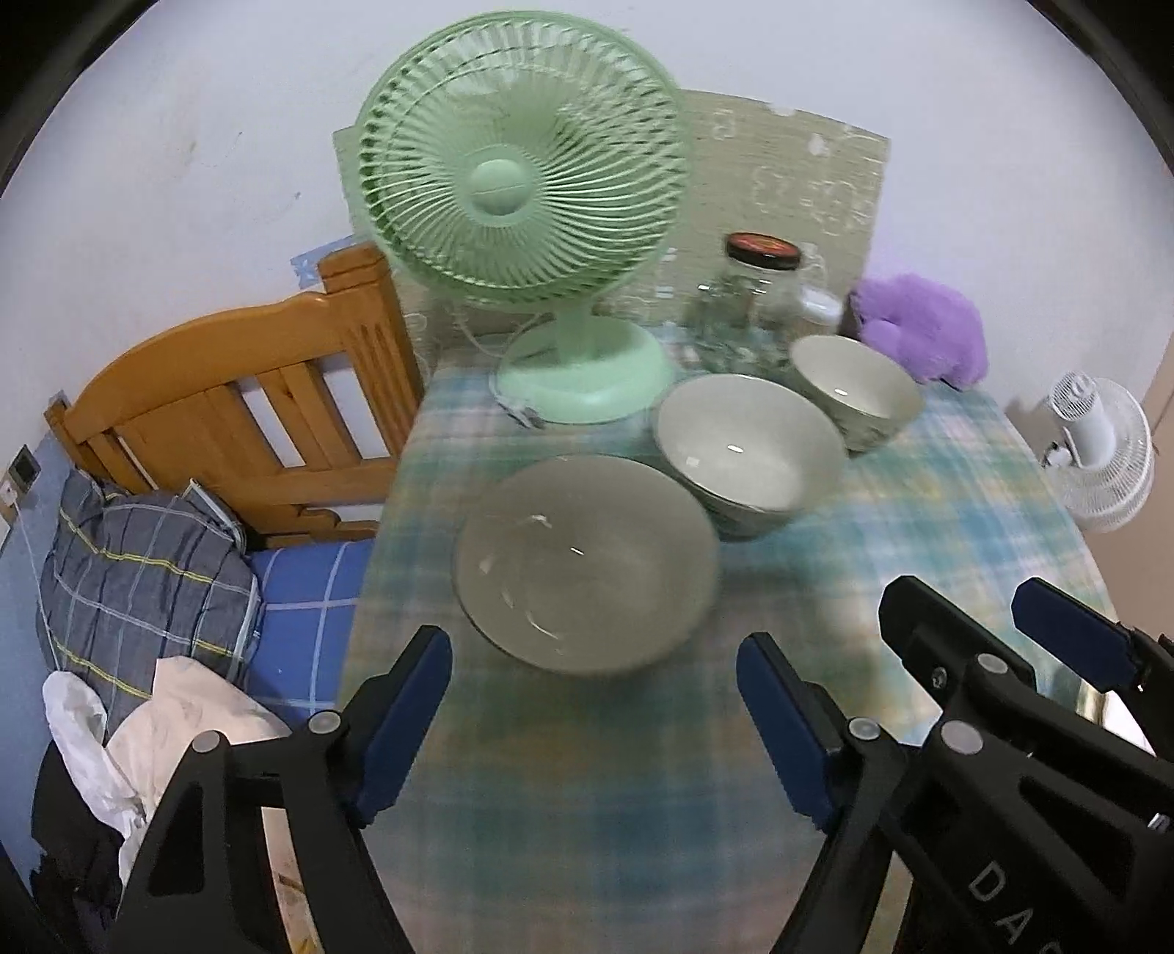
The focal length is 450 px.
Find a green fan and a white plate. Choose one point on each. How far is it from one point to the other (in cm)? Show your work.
Green fan: at (523, 144), depth: about 17.3 cm
White plate: at (585, 568), depth: about 24.7 cm
Gap in the image plane: about 22.3 cm
Depth gap = 24.7 - 17.3 = 7.4 cm
Distance = sqrt(gap in the image plane^2 + depth gap^2) = sqrt(22.3^2 + 7.4^2) = 23.5 cm
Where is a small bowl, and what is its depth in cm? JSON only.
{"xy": [862, 389], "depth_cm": 34.7}
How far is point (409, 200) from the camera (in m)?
0.203
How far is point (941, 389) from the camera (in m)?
0.420
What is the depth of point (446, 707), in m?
0.227
